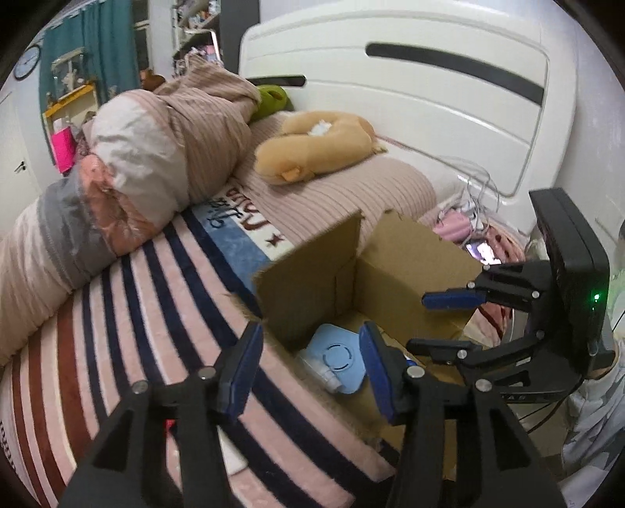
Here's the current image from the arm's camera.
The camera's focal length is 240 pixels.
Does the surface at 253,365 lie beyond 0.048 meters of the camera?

Yes.

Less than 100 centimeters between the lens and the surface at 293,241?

Yes.

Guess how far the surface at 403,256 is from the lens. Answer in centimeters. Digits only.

24.9

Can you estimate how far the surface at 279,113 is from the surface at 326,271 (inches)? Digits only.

28.2

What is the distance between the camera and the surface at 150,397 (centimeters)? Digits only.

6.0

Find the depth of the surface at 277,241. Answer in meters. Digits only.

0.469

